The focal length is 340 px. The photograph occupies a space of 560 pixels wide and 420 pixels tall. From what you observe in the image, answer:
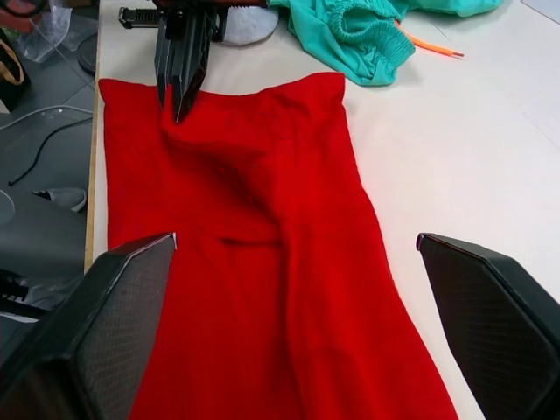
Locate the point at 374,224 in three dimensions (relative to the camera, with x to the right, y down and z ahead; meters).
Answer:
(0.064, 0.012, 0.231)

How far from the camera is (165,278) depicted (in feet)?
0.32

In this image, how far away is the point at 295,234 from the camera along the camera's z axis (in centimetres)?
21.7

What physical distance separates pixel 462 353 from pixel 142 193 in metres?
0.20

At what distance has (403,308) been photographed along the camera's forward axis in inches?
7.77

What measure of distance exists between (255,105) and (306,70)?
89 mm

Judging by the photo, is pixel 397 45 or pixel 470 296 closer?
pixel 470 296

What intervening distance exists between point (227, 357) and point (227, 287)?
38 mm

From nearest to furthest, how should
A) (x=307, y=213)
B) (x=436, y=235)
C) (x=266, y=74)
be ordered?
1. (x=436, y=235)
2. (x=307, y=213)
3. (x=266, y=74)

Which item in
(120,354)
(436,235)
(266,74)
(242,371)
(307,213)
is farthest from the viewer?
(266,74)

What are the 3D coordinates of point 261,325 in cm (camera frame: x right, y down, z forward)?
(-1.0, 6.4, 18.6)

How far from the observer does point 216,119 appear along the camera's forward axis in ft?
0.90

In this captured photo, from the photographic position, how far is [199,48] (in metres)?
0.26

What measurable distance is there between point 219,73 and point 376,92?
0.507ft

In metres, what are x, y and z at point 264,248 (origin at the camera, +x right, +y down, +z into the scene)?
(-0.010, 0.026, 0.214)

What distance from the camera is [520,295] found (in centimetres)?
6.3

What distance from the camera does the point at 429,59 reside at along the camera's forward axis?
0.39 m

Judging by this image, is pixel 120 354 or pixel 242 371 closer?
pixel 120 354

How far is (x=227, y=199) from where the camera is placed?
230 mm

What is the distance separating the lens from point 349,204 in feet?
0.79

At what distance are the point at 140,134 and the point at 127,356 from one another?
21.3cm

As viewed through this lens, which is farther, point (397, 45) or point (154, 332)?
point (397, 45)

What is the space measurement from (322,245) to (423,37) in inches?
13.38
